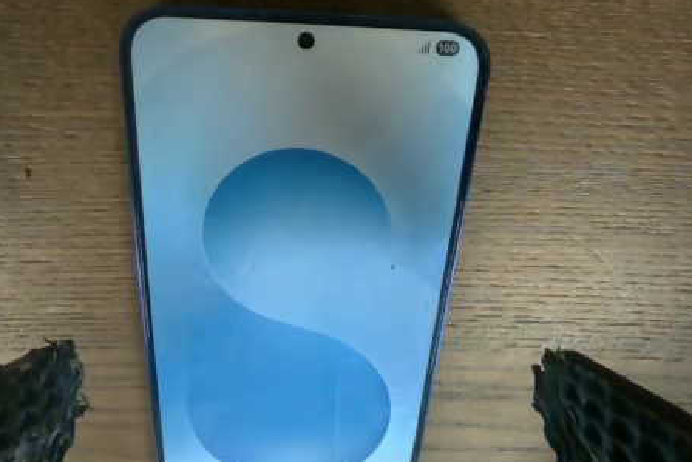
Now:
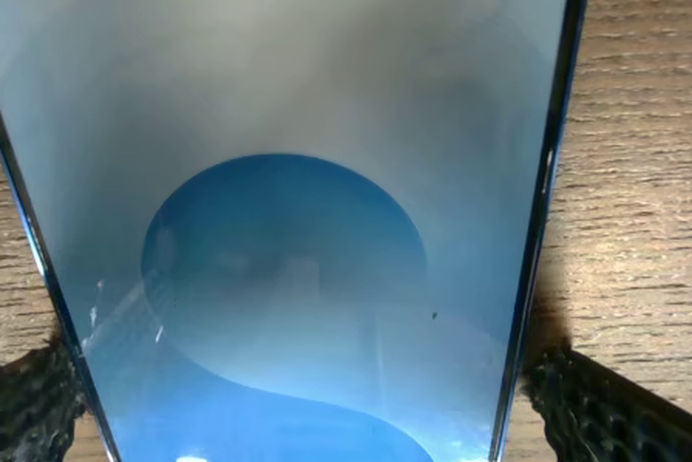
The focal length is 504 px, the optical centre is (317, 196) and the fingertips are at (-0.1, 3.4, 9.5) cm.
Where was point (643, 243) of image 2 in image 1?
[531, 234]
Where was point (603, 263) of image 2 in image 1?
[506, 246]
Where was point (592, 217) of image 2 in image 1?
[498, 212]
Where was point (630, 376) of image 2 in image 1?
[526, 334]
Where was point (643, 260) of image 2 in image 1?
[531, 246]
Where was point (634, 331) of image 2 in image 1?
[527, 298]
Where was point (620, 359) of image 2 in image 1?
[518, 320]
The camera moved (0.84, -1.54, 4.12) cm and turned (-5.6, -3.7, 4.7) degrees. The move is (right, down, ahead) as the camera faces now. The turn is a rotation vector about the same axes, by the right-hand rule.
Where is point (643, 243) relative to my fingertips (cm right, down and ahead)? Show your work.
Same point in image 1: (531, 234)
Lens distortion: small
With the camera's turn undone = (531, 234) rotated by (5.6, 3.7, -4.7) degrees = (571, 166)
Shift in y = 166 - 243 = -77 px
Pixels from centre = 166 - 196 = -30 px
Depth = (focal length * move down - pixels from centre * move ahead) / shift = (504 * (-1.54) - (-30) * 4.12) / (-77) = (-776.16 - (-123.6)) / (-77) = -652.56 / (-77) = 8.5 cm
Right of the camera = (x - centre x) * depth / focal length = (643 - 317) * 8.5 / 504 = 5.5 cm
Down from the camera = (y - centre y) * depth / focal length = (243 - 196) * 8.5 / 504 = 0.8 cm
Offset = (right, down, depth) - fingertips = (5.5, 0.8, 8.5) - (-0.1, 3.4, 9.5) = (5.6, -2.6, -1.0) cm
Between the fingers? no
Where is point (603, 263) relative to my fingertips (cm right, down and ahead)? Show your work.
Same point in image 1: (506, 246)
Lens distortion: small
With the camera's turn undone = (506, 246) rotated by (5.6, 3.7, -4.7) degrees = (545, 180)
Shift in y = 180 - 263 = -83 px
Pixels from centre = 180 - 196 = -16 px
Depth = (focal length * move down - pixels from centre * move ahead) / shift = (504 * (-1.54) - (-16) * 4.12) / (-83) = (-776.16 - (-65.92)) / (-83) = -710.24 / (-83) = 8.6 cm
Right of the camera = (x - centre x) * depth / focal length = (603 - 317) * 8.6 / 504 = 4.9 cm
Down from the camera = (y - centre y) * depth / focal length = (263 - 196) * 8.6 / 504 = 1.1 cm
Offset = (right, down, depth) - fingertips = (4.9, 1.1, 8.6) - (-0.1, 3.4, 9.5) = (5.0, -2.3, -0.9) cm
Between the fingers? no
